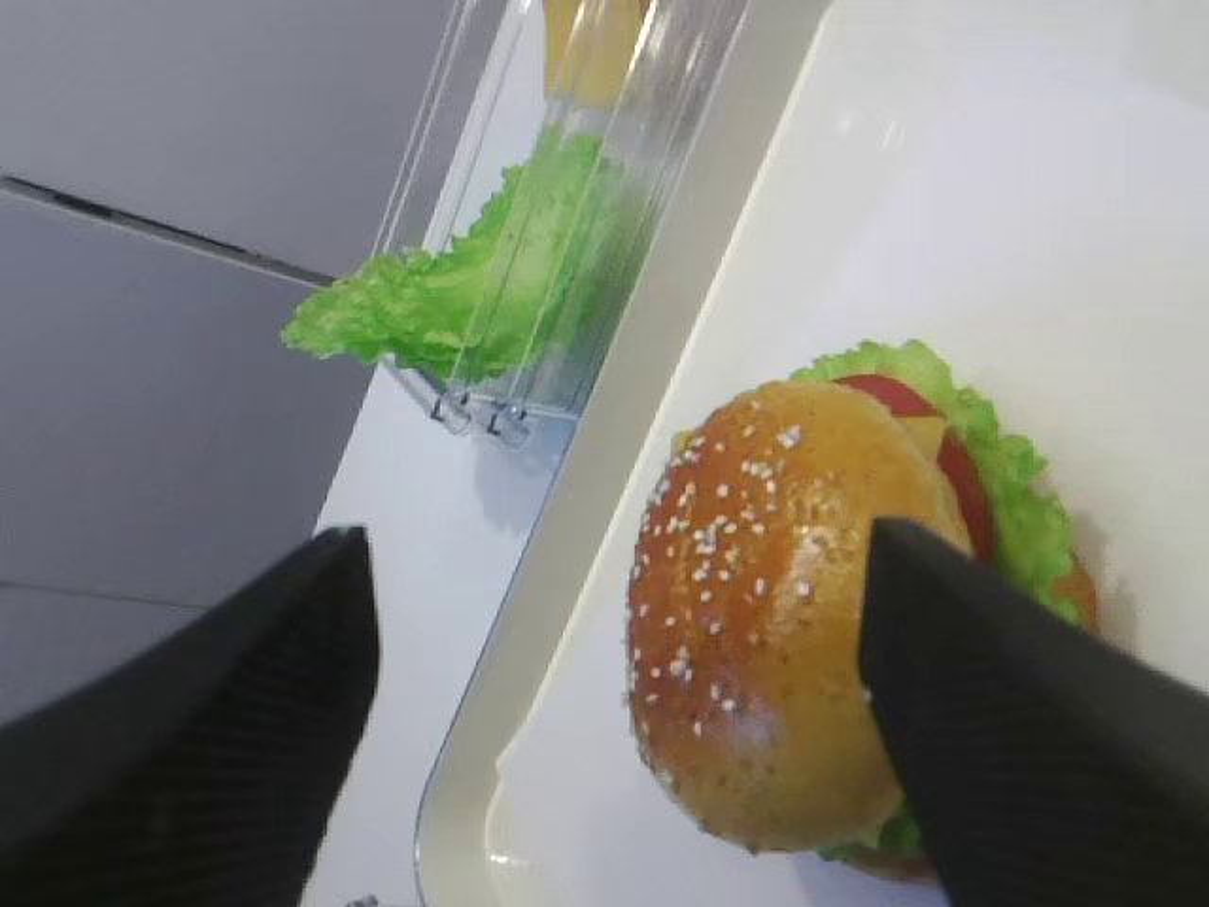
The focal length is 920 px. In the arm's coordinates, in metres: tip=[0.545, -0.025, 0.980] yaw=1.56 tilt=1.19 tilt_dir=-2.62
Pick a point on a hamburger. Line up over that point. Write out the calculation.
Hamburger: at (832, 645)
Spot straight below the gripper: (860, 687)
Offset right in the picture ≈ -0.003 m
Offset up in the picture ≈ 0.007 m
Picture right, in the arm's axes = (cos(yaw), sin(yaw)) = (cos(1.56), sin(1.56)) = (0.011, 1.000)
Picture up, in the arm's axes = (-sin(yaw), cos(yaw)) = (-1.000, 0.011)
Move = offset right * picture right + offset up * picture up = -0.003 * (0.011, 1.000) + 0.007 * (-1.000, 0.011) = (-0.007, -0.003) m
Target = tip + move = (0.545, -0.025) + (-0.007, -0.003) = (0.538, -0.028) m
Distance to move = sqrt((-0.007)^2 + (-0.003)^2) = 0.008 m
Lined up before the move (within 0.02 m)? 0.008 < 0.02, so yes
